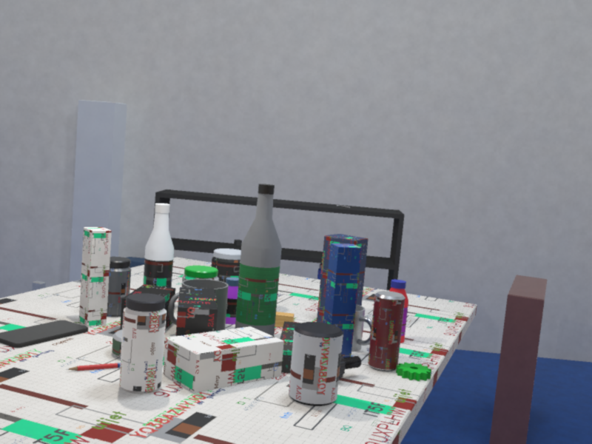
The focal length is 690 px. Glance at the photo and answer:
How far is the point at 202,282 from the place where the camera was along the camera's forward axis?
1.402 meters

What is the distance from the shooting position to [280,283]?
1.902 meters

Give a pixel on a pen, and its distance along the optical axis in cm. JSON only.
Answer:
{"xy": [95, 367], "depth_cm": 109.4}

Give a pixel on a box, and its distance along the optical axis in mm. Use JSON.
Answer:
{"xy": [342, 291], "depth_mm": 1245}

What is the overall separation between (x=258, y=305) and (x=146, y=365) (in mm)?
323

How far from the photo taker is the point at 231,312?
1431mm

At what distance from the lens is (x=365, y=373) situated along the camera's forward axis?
3.922 ft

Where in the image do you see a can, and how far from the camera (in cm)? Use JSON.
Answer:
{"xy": [386, 331], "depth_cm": 120.2}

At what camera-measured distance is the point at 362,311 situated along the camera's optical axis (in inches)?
51.83

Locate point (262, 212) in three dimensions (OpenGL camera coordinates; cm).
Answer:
(-6.3, 1.9, -129.0)

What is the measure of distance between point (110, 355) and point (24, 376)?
16.0 cm

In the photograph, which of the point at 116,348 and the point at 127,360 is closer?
the point at 127,360

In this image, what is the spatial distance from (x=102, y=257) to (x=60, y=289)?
345 mm

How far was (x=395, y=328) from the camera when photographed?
1.204 metres

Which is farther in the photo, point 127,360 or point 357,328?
point 357,328

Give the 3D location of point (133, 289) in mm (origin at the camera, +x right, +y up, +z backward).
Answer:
(-391, -163, -1671)

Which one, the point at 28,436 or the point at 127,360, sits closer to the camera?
the point at 28,436

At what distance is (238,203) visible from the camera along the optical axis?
8.222 feet

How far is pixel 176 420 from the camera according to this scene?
0.930 metres

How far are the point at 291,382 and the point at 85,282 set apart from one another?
507mm
